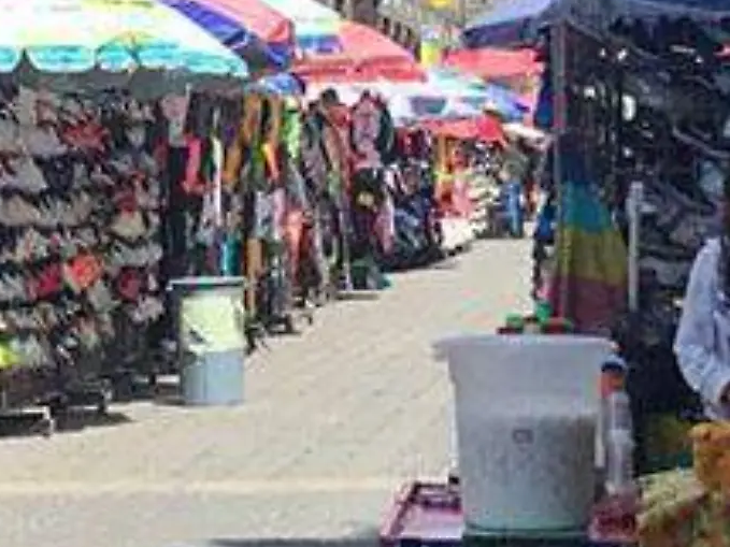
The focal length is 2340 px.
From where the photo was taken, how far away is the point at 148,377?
668 inches

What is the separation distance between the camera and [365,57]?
21231 millimetres

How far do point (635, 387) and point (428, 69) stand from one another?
19089 millimetres

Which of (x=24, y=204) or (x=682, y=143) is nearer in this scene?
(x=682, y=143)

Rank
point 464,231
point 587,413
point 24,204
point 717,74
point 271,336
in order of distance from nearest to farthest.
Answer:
point 587,413, point 717,74, point 24,204, point 271,336, point 464,231

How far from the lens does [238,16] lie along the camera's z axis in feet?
52.0

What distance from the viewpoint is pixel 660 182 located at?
27.7ft

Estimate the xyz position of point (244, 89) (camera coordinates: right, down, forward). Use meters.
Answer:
(-0.91, -1.39, 17.68)

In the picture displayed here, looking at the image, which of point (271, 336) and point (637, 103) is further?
point (271, 336)

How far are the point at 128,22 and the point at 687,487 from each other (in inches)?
343

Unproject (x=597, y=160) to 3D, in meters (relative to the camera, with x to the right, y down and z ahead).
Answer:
(0.84, -0.41, 8.55)

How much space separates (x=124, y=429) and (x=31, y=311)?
3.12 feet

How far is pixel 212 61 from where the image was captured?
46.5 feet

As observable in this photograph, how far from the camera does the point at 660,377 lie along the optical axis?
7699 millimetres

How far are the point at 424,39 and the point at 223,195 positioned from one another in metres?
39.7

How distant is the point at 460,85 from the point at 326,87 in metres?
7.21

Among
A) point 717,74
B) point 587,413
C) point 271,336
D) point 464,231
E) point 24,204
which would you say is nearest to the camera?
point 587,413

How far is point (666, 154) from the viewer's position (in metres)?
8.53

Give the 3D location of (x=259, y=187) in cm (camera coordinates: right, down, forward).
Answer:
(-91, -74, 2019)

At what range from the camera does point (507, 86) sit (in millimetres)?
40157

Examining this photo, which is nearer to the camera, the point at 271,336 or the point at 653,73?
the point at 653,73

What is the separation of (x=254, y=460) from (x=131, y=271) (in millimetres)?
3402

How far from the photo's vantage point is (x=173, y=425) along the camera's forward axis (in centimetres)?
1479
